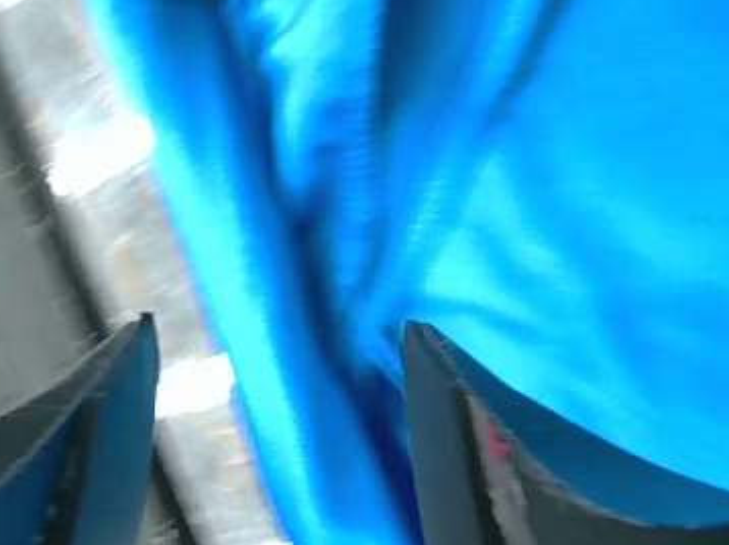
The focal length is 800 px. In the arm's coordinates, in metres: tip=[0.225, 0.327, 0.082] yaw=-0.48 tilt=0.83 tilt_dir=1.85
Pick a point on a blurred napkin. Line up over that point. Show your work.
Blurred napkin: pixel (599, 147)
Spot straight below the gripper: (457, 239)
Error right in the image ≈ 0.034 m
Error up in the image ≈ 0.029 m
Image right, in the arm's axes = (cos(yaw), sin(yaw)) = (cos(-0.48), sin(-0.48)) = (0.887, -0.462)
Image up, in the arm's axes = (-sin(yaw), cos(yaw)) = (0.462, 0.887)
Move = error right × image right + error up × image up = 0.034 × (0.887, -0.462) + 0.029 × (0.462, 0.887) = (0.044, 0.010) m
New position = tip + move = (0.225, 0.327) + (0.044, 0.010) = (0.269, 0.337) m
Distance to move = √(0.044² + 0.010²) = 0.045 m
Lined up already (within 0.02 m)? 0.045 ≥ 0.02, so no
